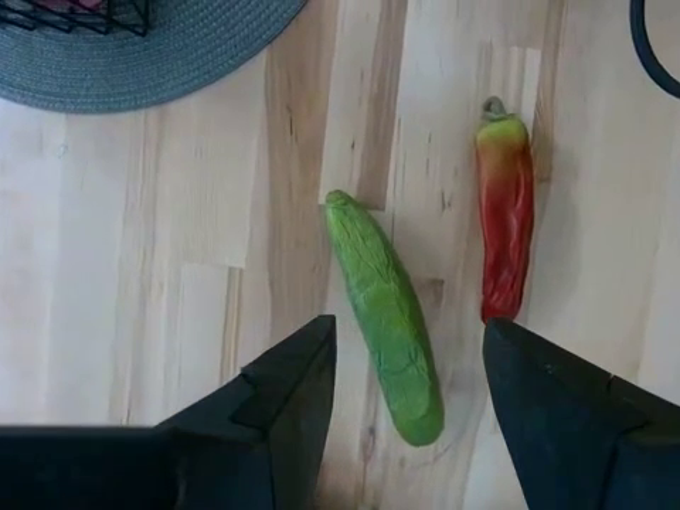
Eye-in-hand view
- Measure the sideways offset of the cucumber at column 386, row 319 from the jaws.
- 0.005m left
- Robot self-check: advance 0.3m in gripper direction; still short of the cucumber at column 386, row 319?
(A) Yes (B) No
- (B)
